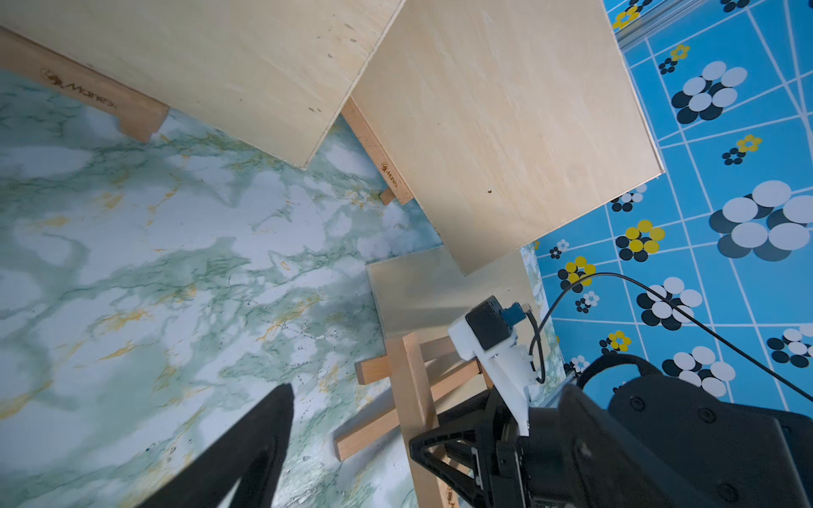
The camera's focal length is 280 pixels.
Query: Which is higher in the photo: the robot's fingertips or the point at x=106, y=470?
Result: In the photo, the robot's fingertips appear higher than the point at x=106, y=470.
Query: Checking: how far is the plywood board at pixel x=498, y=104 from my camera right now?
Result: Estimated at 14.5 inches.
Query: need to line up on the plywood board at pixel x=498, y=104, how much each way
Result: Needs 4.0 inches right and 2.6 inches up to point at the plywood board at pixel x=498, y=104.
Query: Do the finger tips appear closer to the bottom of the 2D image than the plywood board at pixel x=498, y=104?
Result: Yes.
